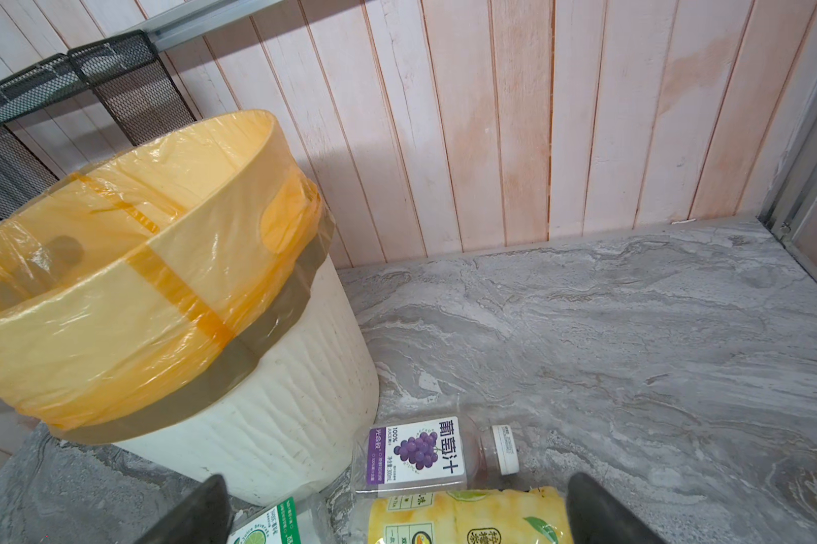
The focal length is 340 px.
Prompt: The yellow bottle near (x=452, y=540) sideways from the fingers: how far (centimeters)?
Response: 4.4 centimeters right.

